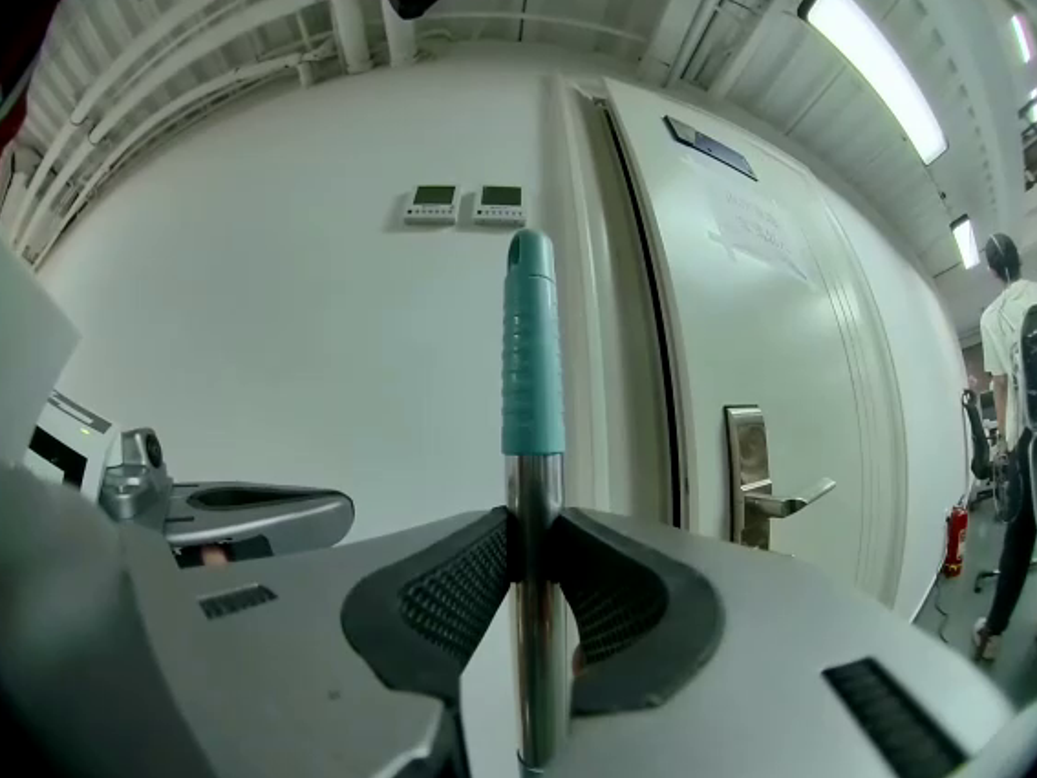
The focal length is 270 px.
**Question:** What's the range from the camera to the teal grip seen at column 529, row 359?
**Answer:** Roughly 10.7 centimetres

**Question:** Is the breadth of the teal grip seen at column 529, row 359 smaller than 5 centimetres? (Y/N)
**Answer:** Y

